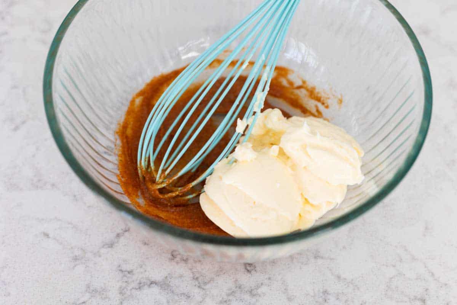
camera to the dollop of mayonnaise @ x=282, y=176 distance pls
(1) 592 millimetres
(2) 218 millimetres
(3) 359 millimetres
3
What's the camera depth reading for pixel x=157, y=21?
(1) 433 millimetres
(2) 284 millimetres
1
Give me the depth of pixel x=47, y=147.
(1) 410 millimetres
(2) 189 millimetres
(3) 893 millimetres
1
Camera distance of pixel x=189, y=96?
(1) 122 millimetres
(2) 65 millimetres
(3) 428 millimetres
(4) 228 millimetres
3
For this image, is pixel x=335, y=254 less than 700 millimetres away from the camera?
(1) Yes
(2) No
1
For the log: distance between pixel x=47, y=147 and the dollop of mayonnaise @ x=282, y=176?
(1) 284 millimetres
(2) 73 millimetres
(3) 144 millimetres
3
